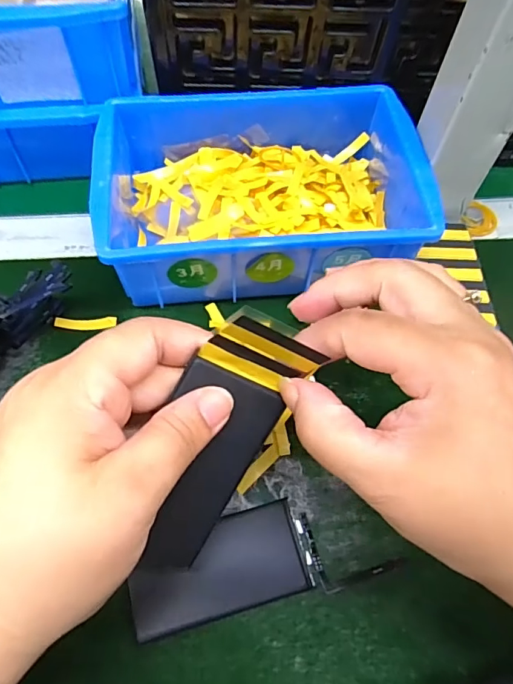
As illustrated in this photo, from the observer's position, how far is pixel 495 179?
1.71 m

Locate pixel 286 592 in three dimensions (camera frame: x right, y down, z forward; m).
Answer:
(0.014, 0.121, 0.224)

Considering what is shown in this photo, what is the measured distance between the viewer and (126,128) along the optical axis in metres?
0.32

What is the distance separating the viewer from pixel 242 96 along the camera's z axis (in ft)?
1.02

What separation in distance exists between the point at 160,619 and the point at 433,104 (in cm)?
31.9

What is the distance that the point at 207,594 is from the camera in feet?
0.72

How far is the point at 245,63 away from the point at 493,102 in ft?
0.51

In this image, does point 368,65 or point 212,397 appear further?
point 368,65

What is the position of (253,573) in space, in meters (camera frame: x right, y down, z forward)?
(-0.001, 0.113, 0.227)

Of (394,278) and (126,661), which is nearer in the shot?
(394,278)

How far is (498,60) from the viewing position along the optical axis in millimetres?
231

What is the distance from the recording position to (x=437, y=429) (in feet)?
0.47

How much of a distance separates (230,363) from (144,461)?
0.05 m

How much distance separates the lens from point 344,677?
0.684 ft

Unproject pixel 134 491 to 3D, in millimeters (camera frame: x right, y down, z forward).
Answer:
(-35, 43, 135)

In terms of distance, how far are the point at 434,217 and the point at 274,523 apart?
7.49 inches

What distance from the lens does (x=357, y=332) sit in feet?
0.52

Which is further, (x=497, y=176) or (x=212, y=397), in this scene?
(x=497, y=176)

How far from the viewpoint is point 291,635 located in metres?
0.22

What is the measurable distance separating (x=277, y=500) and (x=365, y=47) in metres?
0.28

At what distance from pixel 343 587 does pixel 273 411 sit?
10.6 cm

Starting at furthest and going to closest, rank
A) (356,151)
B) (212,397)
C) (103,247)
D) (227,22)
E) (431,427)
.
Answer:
(356,151) > (227,22) > (103,247) > (212,397) > (431,427)

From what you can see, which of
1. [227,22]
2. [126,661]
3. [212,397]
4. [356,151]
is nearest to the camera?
[212,397]
